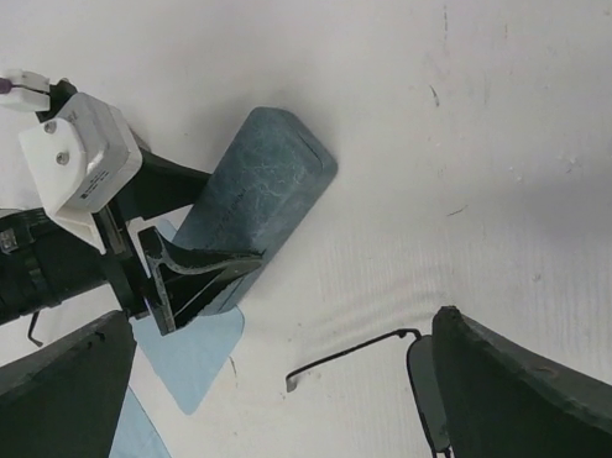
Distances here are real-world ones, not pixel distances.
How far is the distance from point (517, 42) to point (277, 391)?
29.0 centimetres

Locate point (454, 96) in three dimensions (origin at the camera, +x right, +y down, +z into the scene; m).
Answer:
(0.084, -0.075, 0.310)

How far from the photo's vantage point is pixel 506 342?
116 mm

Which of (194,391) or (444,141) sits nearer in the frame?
(444,141)

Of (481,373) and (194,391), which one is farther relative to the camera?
(194,391)

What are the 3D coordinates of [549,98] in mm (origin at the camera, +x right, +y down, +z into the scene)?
(124, -66, 279)

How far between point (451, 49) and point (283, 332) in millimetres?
226

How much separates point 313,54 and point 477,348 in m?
0.295

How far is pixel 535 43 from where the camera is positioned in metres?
0.282

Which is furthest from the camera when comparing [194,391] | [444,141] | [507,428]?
[194,391]

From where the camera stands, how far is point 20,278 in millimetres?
287

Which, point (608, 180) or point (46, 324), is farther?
point (46, 324)

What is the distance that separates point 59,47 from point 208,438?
44.3 cm

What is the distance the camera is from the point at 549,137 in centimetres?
28.1

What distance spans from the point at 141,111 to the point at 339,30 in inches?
8.85

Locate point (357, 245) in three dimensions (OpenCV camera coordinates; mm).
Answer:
(34, 11, 357)

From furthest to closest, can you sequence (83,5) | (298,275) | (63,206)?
(83,5)
(298,275)
(63,206)

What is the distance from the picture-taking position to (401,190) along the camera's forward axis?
0.334 meters

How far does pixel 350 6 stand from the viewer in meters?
0.349

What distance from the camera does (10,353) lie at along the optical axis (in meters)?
0.741

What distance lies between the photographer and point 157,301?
0.315 metres

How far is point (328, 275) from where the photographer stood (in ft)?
1.226

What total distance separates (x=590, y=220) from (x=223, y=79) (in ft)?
0.926
